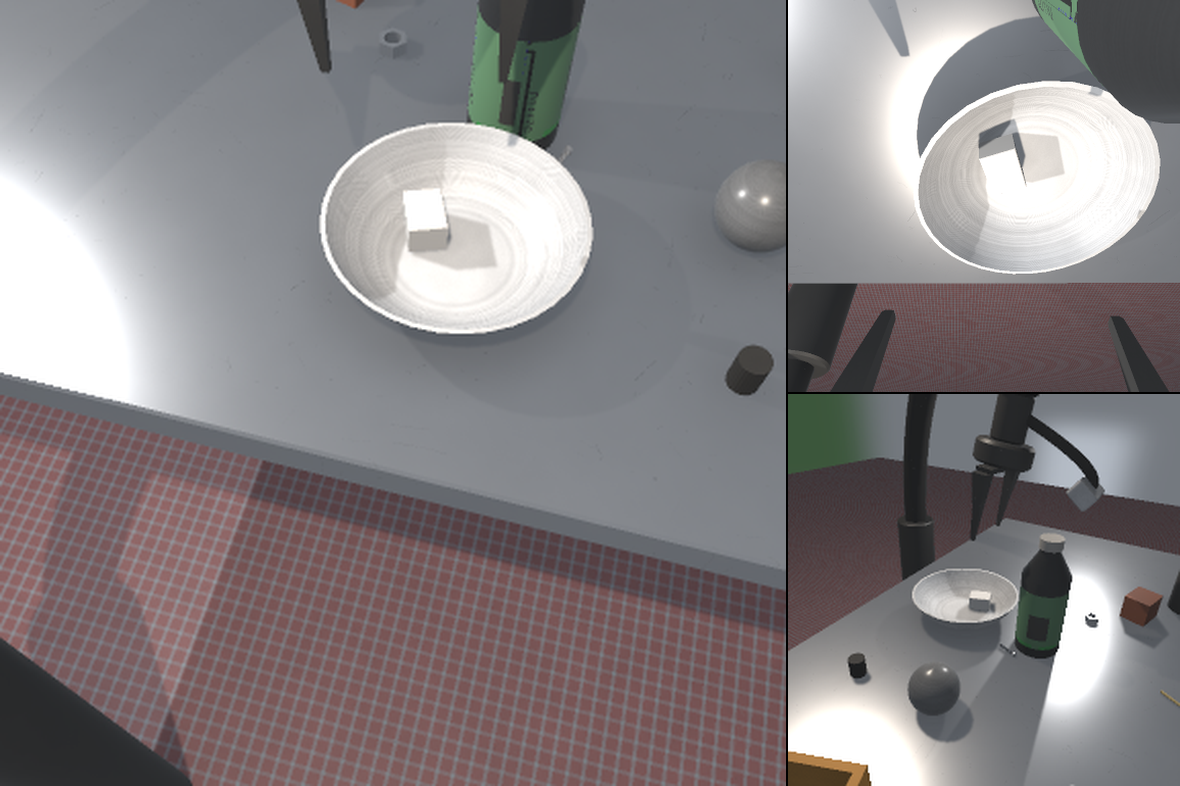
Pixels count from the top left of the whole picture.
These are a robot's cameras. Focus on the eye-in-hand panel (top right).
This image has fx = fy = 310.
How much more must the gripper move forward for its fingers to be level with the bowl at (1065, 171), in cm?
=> 13.0 cm
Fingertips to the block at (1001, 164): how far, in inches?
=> 4.0 in
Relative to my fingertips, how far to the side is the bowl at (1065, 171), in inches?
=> right by 1.9 in
